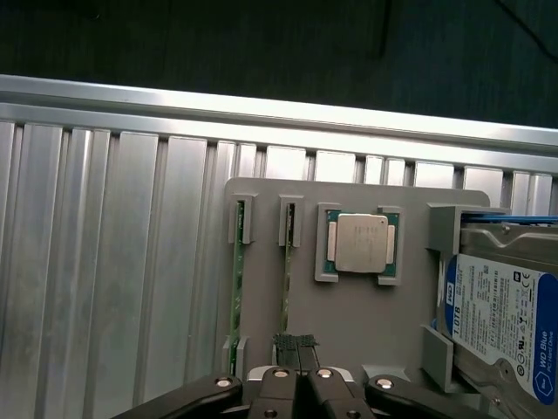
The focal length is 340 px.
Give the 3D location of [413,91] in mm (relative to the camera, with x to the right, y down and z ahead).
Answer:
(441, -399, 1113)

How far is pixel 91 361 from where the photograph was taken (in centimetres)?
27.4

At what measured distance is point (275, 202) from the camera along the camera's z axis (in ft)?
0.879

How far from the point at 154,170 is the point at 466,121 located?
25.4 centimetres

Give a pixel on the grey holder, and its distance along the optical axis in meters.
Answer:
[366,322], 0.266 meters

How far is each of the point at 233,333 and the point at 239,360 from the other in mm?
20

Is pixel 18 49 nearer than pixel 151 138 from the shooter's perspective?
No

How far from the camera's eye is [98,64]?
1103 mm

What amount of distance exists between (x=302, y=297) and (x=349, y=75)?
101.3cm

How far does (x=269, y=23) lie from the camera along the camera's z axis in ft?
3.670

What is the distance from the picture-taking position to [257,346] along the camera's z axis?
0.265m

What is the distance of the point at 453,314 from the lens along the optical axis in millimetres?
232

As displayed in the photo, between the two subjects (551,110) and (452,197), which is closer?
(452,197)

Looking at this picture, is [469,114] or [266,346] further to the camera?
[469,114]

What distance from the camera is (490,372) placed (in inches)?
7.53

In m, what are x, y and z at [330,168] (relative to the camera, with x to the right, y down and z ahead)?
(0.042, -0.036, 0.274)

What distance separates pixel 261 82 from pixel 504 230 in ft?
3.396

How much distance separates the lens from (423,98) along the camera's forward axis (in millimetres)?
1113

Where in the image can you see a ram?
[286, 278]
